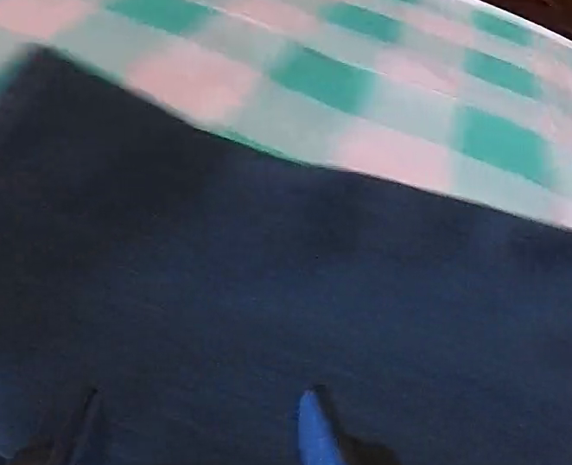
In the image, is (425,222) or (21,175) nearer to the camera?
(21,175)

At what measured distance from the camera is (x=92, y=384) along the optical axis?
0.486 feet

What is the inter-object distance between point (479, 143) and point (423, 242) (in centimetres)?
11.7

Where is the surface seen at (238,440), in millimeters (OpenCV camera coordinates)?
(-13, 61, 148)

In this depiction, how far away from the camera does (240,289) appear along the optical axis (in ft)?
0.61

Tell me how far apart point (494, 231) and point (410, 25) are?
252 millimetres

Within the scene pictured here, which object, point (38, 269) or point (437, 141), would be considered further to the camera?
point (437, 141)

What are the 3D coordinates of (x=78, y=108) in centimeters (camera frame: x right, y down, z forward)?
(-8.2, -5.1, 19.9)

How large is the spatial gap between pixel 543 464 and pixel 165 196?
0.17 metres

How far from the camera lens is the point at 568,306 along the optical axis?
20.7 cm

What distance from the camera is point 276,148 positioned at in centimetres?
25.7

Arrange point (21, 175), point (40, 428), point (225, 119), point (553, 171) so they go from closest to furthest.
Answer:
point (40, 428) < point (21, 175) < point (225, 119) < point (553, 171)

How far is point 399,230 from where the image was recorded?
21.8 centimetres

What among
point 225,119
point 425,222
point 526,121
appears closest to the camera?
point 425,222

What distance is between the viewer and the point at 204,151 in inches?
8.70

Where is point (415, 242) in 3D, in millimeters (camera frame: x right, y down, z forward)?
(53, 4, 215)

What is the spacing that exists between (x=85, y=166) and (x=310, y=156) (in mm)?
110

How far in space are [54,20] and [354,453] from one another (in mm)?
297

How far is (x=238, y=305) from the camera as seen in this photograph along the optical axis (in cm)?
18.1

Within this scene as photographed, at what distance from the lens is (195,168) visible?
21.6cm

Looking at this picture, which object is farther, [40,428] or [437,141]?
[437,141]

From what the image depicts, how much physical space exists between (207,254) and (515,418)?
0.13 m

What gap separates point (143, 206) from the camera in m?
0.20
